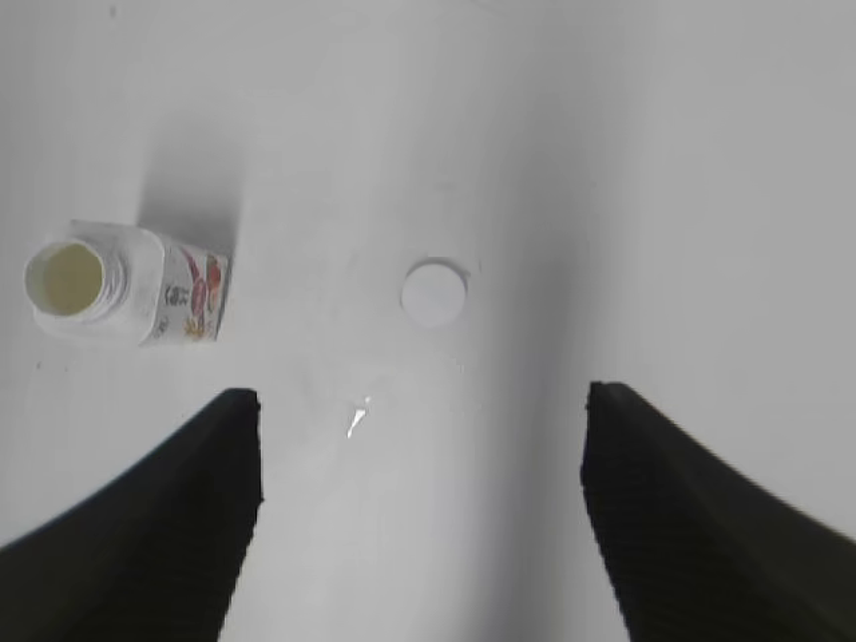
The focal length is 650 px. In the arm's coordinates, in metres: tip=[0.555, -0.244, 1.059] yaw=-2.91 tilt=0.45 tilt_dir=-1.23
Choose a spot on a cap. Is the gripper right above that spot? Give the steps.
Cap: at (438, 293)
Going straight down, the gripper lands at: (441, 347)
Error right in the image ≈ -0.001 m
Error up in the image ≈ 0.033 m
Image right, in the arm's axes = (cos(yaw), sin(yaw)) = (cos(-2.91), sin(-2.91)) = (-0.973, -0.230)
Image up, in the arm's axes = (-sin(yaw), cos(yaw)) = (0.230, -0.973)
Move = error right × image right + error up × image up = -0.001 × (-0.973, -0.230) + 0.033 × (0.230, -0.973) = (0.009, -0.032) m
New position = tip + move = (0.555, -0.244) + (0.009, -0.032) = (0.564, -0.276) m
Distance to move = √(0.009² + (-0.032)²) = 0.033 m
Lined up (within 0.02 m)? 0.033 ≥ 0.02, so no
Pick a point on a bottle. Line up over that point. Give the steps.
Bottle: at (127, 284)
Going straight down, the gripper lands at: (441, 347)
Error right in the image ≈ -0.139 m
Error up in the image ≈ 0.036 m
Image right, in the arm's axes = (cos(yaw), sin(yaw)) = (cos(-2.91), sin(-2.91)) = (-0.973, -0.230)
Image up, in the arm's axes = (-sin(yaw), cos(yaw)) = (0.230, -0.973)
Move = error right × image right + error up × image up = -0.139 × (-0.973, -0.230) + 0.036 × (0.230, -0.973) = (0.144, -0.003) m
New position = tip + move = (0.555, -0.244) + (0.144, -0.003) = (0.699, -0.247) m
Distance to move = √(0.144² + (-0.003)²) = 0.144 m
Lined up before the move (within 0.02 m)? 0.144 ≥ 0.02, so no
